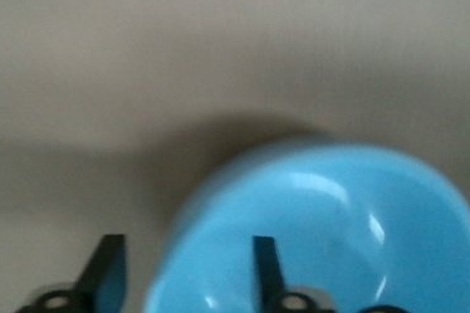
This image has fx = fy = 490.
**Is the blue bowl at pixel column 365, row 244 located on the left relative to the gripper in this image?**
No.

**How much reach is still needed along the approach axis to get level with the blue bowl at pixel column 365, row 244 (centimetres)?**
5.2 cm.

